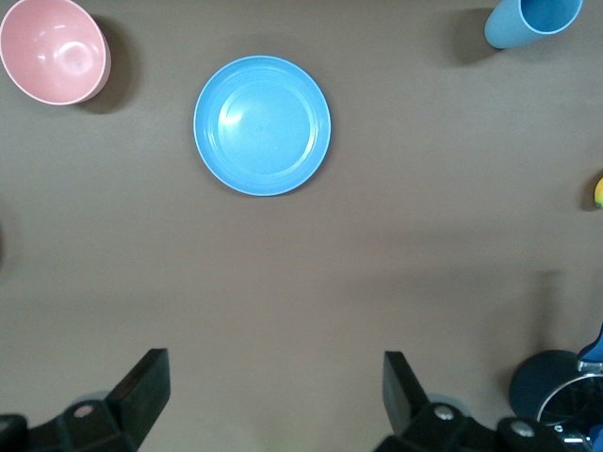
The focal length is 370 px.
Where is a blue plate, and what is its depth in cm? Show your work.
Position in the image: (262, 118)
Opposite edges: (261, 56), (261, 195)
Apparent span = 195 - 56 = 139 px
Real span ≈ 20.0 cm
Depth = focal length * real span / apparent span = 370 * 20.0 / 139 = 53.2 cm
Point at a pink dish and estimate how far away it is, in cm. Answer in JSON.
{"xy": [55, 56], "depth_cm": 51.6}
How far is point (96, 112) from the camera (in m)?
0.54
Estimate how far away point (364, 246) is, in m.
0.59
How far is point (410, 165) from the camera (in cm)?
56.8
